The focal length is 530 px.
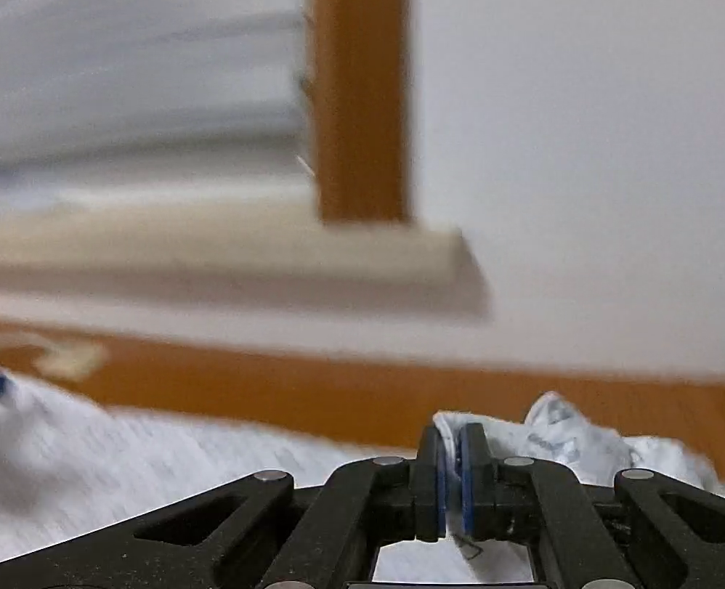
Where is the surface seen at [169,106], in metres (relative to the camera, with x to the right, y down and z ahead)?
(-0.195, -0.183, 0.495)

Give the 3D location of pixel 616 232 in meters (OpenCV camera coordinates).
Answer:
(0.183, -0.046, 0.365)

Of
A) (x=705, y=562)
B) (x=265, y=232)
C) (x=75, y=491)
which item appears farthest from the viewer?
(x=265, y=232)

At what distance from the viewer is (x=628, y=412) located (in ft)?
1.13

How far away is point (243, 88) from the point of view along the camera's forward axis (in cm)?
46.9

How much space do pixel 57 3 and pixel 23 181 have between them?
21.9 centimetres

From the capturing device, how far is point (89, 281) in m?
0.51

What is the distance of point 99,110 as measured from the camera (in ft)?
1.70

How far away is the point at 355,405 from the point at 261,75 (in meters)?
0.30

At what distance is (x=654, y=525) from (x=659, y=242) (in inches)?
13.89

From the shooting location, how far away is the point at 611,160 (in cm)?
34.7

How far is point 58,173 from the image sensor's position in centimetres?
56.2

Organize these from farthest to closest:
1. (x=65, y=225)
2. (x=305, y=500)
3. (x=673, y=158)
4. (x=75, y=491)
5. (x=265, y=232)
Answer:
(x=65, y=225) > (x=265, y=232) > (x=673, y=158) > (x=75, y=491) > (x=305, y=500)

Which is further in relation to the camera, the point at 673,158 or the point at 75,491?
the point at 673,158

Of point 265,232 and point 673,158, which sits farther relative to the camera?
point 265,232

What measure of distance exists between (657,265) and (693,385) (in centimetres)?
10.2

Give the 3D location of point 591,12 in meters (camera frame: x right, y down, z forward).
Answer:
(0.149, -0.195, 0.314)

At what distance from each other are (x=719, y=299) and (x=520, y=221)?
0.17 metres

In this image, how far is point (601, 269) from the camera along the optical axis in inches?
14.86

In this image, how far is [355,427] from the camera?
354 millimetres

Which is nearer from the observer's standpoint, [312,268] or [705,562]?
[705,562]

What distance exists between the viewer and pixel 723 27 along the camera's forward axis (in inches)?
11.49

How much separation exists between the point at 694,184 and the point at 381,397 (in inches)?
10.97
